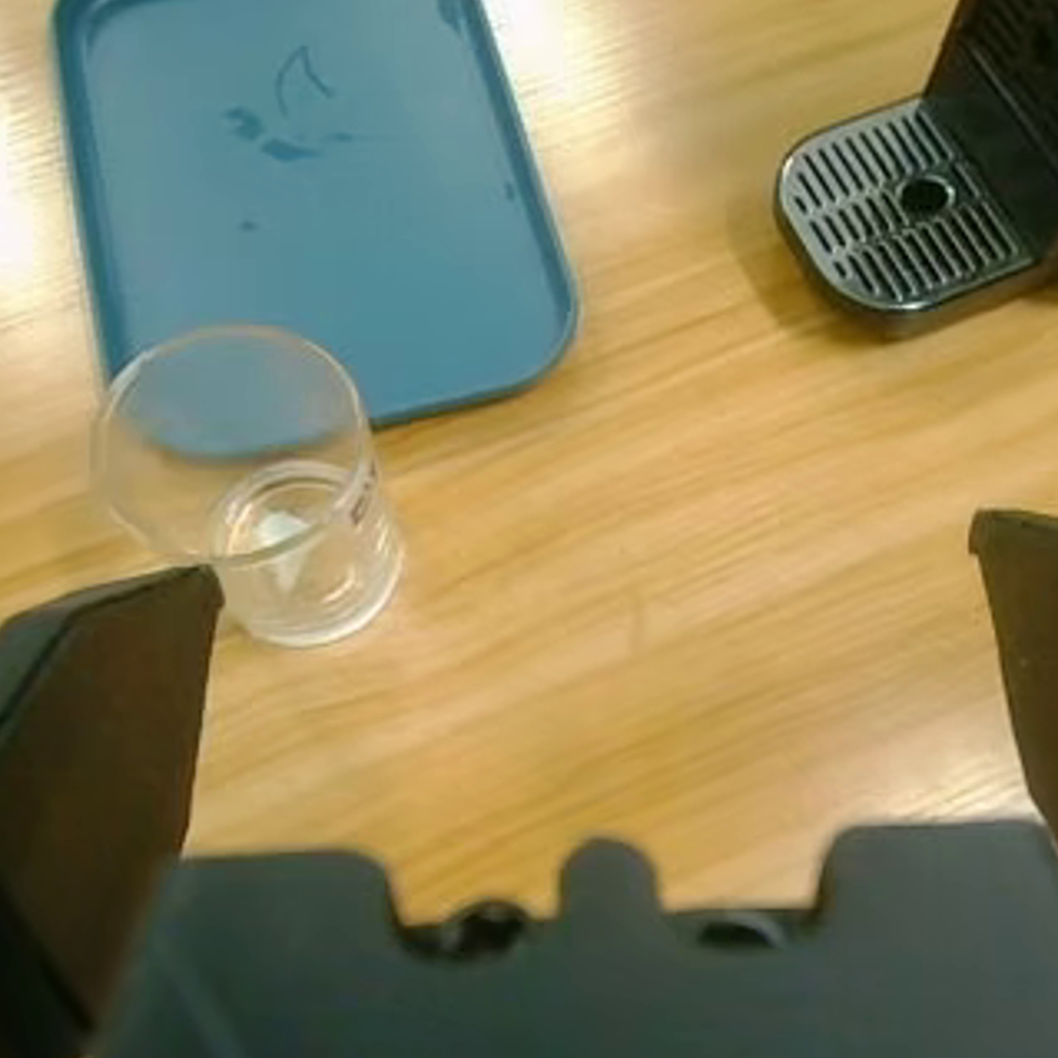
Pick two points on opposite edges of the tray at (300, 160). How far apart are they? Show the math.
Actual span ≈ 17.2 cm
Edges: (81, 220), (524, 137)
Apparent span = √((524 − 81)² + (220 − 137)²) = 451 px
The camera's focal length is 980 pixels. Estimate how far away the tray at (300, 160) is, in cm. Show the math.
Depth = focal length × actual span / apparent span = 980 × 17.2 / 451 = 37.4 cm
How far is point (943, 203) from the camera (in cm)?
36.4
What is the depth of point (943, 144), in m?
0.37
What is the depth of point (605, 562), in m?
0.34
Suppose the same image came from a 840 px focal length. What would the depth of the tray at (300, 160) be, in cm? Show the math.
Depth = focal length × actual span / apparent span = 840 × 17.2 / 451 = 32.0 cm
